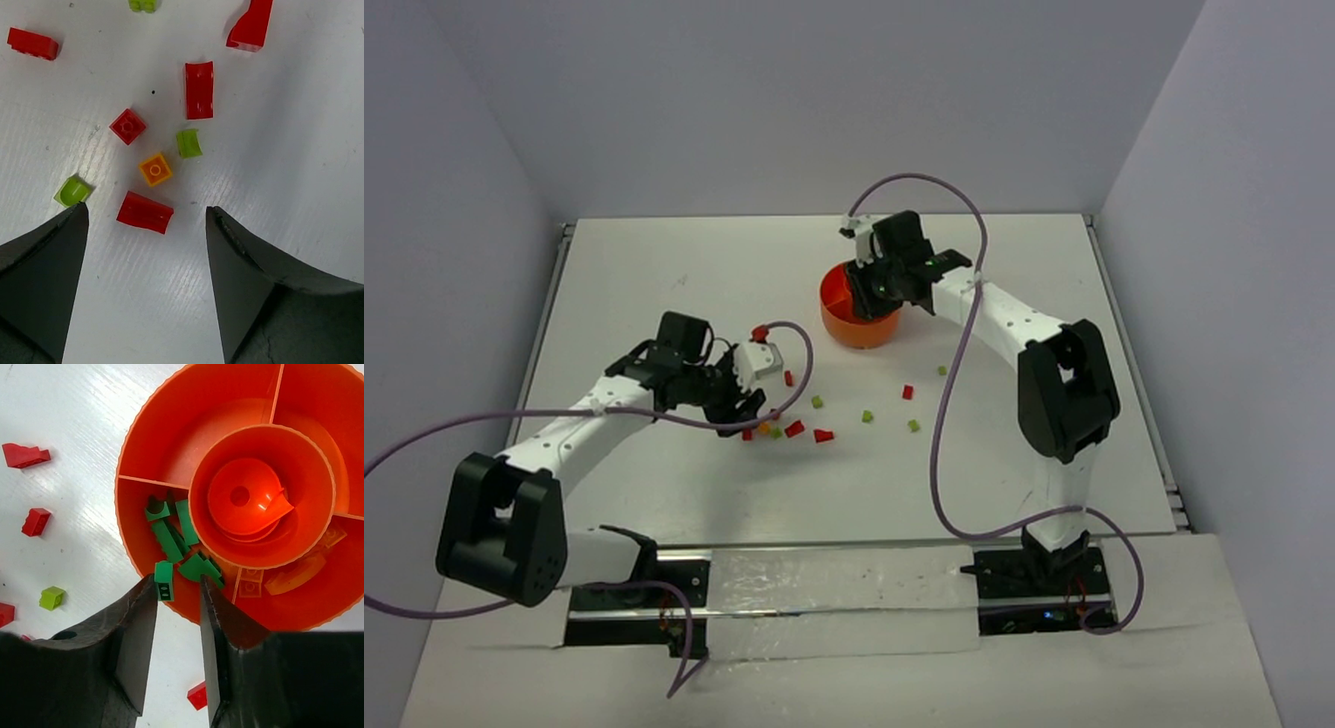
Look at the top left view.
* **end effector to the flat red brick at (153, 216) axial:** 3.2 cm
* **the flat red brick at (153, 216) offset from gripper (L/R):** 0.2 cm right
